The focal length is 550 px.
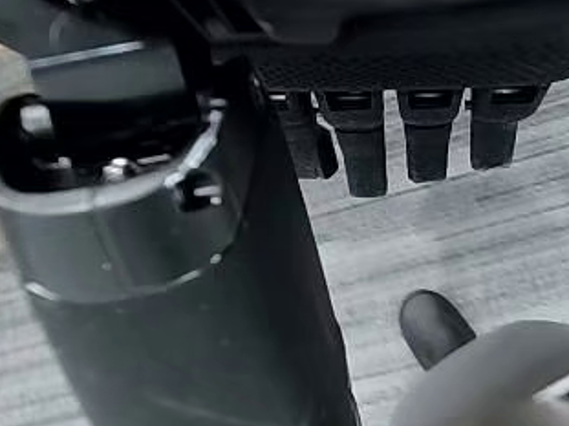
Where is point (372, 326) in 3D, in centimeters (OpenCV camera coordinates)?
(9.5, 12.2, 58.3)

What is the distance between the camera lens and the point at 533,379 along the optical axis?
5.63 inches

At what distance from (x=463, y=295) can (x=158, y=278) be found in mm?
534

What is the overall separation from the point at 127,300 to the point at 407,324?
0.504 metres

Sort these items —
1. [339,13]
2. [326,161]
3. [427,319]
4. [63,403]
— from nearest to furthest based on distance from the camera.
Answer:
[339,13], [326,161], [427,319], [63,403]

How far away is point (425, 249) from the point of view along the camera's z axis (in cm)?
57.8

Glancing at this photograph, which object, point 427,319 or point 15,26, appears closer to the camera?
point 15,26

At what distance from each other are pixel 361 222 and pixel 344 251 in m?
0.037

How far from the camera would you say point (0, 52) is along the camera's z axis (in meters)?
0.786

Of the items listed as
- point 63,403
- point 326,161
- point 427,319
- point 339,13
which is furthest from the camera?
point 63,403

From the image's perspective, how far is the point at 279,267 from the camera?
0.074 meters

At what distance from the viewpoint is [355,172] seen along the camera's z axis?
0.469ft

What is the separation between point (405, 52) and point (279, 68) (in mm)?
17

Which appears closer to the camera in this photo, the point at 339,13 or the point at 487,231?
the point at 339,13

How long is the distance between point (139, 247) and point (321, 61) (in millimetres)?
33

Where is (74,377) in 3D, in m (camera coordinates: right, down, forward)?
(-0.027, 0.022, 0.079)

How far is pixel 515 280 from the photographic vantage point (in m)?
0.540

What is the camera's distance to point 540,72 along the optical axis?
73 mm

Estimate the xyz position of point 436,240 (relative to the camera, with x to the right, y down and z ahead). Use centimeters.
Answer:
(16.3, 2.9, 57.5)

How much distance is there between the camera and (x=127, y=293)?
0.225 feet

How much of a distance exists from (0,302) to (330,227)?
406 mm

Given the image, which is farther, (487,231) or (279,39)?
(487,231)

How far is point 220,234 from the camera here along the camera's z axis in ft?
0.220
